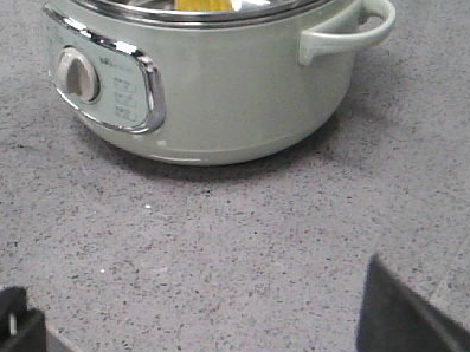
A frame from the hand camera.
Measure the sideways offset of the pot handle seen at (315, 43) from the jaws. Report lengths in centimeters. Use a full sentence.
The off-center distance of the pot handle seen at (315, 43) from the gripper centerline is 7.6 cm right.
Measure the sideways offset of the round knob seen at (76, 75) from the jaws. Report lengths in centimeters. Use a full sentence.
The off-center distance of the round knob seen at (76, 75) from the gripper centerline is 8.0 cm left.
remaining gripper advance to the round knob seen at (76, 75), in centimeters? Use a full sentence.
The forward distance from the fingertips along the approach axis to the round knob seen at (76, 75) is 29.4 cm.
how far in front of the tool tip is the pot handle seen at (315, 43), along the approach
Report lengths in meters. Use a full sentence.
The along-axis distance from the fingertips to the pot handle seen at (315, 43) works out to 0.272 m.
